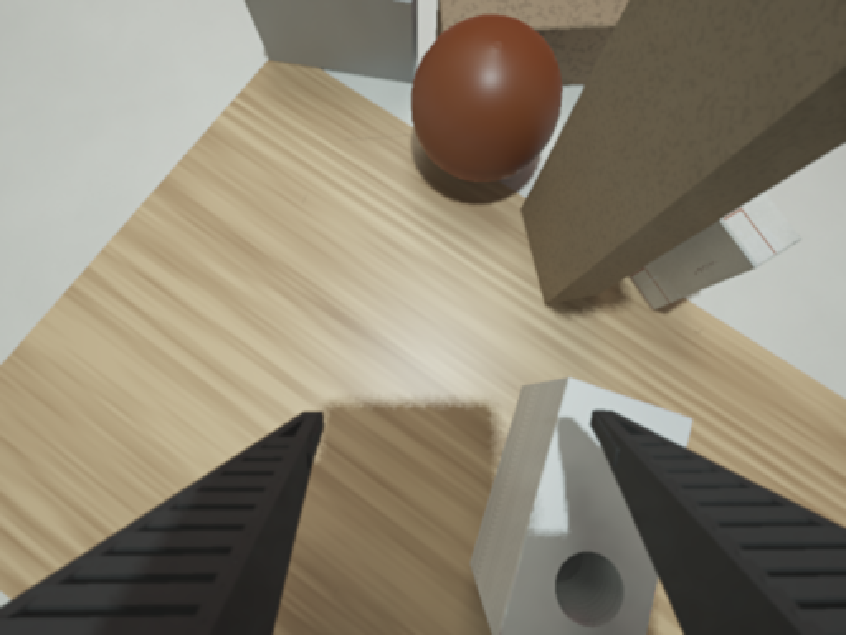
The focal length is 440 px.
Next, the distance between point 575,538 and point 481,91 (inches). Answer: About 6.2in.
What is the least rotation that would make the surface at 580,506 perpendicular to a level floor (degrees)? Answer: About 90 deg.
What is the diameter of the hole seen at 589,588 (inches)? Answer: About 0.8in.
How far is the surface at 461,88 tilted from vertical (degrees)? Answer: About 54 deg.
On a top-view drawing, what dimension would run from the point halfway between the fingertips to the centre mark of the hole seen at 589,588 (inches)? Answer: About 2.5in.
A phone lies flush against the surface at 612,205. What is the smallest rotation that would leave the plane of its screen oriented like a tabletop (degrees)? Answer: About 90 deg.
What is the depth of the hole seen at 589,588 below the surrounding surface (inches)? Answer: About 1.3in.
